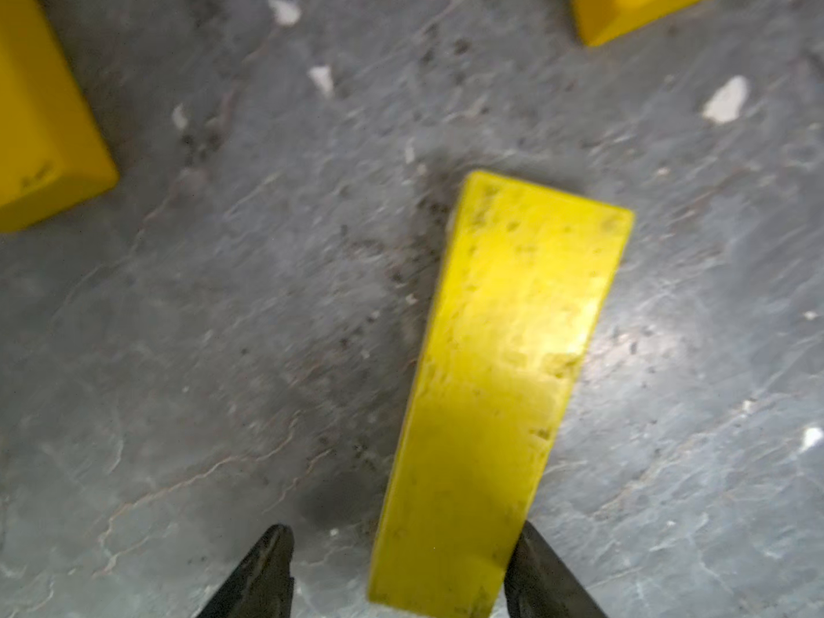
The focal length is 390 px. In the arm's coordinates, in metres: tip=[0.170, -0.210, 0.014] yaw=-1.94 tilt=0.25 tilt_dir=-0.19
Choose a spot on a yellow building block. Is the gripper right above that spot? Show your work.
Yellow building block: at (604, 27)
Where the gripper would land: (396, 552)
Offset right in the picture ≈ 0.035 m
Offset up in the picture ≈ 0.100 m
Picture right, in the arm's axes = (cos(yaw), sin(yaw)) = (cos(-1.94), sin(-1.94)) = (-0.361, -0.933)
Picture up, in the arm's axes = (-sin(yaw), cos(yaw)) = (0.933, -0.361)
Move = offset right × picture right + offset up × picture up = 0.035 × (-0.361, -0.933) + 0.100 × (0.933, -0.361) = (0.081, -0.069) m
Goal = tip + move = (0.170, -0.210) + (0.081, -0.069) = (0.251, -0.279) m
Distance to move = √(0.081² + (-0.069)²) = 0.106 m
Lined up (within 0.02 m)? 0.106 ≥ 0.02, so no
